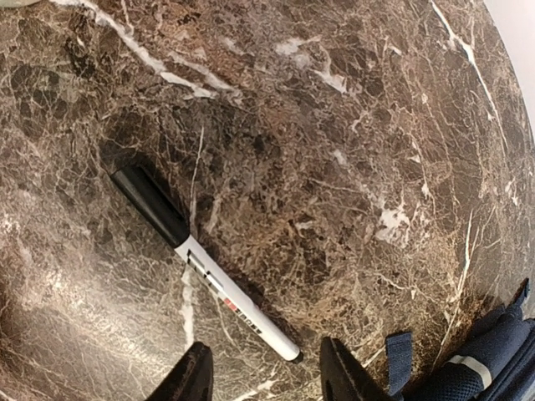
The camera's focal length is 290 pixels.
Looking at the gripper, you'd find the webbing strap @ (398,342) off to the right in this shot.
Left/right direction to push the white marker @ (135,183) to the webbing strap @ (398,342): right.
In image terms, the vertical direction the white marker @ (135,183) must move to reach the webbing strap @ (398,342) is down.
